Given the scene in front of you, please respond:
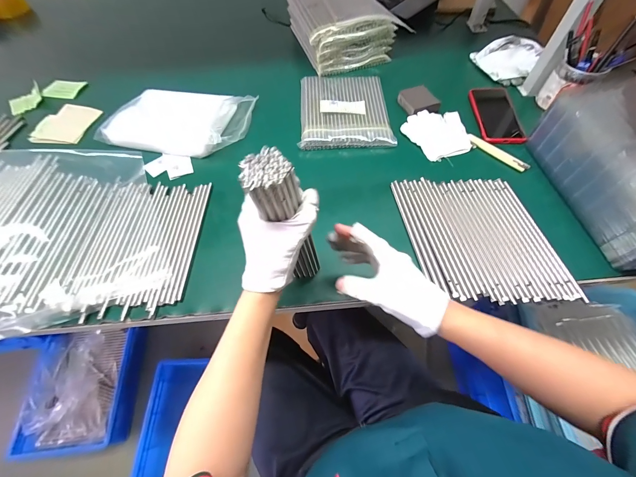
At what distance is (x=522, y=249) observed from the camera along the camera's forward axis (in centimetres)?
42.2

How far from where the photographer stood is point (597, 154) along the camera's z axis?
1.326 ft

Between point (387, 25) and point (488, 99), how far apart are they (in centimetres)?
30.3

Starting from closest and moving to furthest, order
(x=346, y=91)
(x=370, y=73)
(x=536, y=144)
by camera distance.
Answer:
1. (x=536, y=144)
2. (x=346, y=91)
3. (x=370, y=73)

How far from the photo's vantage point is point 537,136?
0.505m

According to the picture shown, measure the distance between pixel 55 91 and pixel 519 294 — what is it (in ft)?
3.381

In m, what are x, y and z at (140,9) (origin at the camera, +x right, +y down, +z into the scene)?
(-0.546, -0.706, 0.862)

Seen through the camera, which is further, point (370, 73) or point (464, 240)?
point (370, 73)

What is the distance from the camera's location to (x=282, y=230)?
27.2cm

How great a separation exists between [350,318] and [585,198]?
0.413 meters

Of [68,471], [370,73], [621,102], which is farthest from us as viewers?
[68,471]

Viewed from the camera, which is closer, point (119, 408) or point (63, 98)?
point (63, 98)

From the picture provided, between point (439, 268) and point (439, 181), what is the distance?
0.179m

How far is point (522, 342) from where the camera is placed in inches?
11.00

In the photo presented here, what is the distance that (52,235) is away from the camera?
425mm

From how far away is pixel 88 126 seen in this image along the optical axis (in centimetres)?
61.4

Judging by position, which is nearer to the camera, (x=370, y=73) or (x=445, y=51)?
(x=370, y=73)

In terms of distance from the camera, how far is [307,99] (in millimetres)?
606

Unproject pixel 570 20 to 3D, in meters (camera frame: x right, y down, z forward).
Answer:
(0.438, -0.379, 0.486)

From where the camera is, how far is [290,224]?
0.883 ft

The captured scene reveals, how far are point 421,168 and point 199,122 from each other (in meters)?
0.460

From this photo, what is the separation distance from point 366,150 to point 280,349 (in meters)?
0.439

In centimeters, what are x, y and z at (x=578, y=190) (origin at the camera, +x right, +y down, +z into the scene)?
(40.7, -7.6, 43.7)
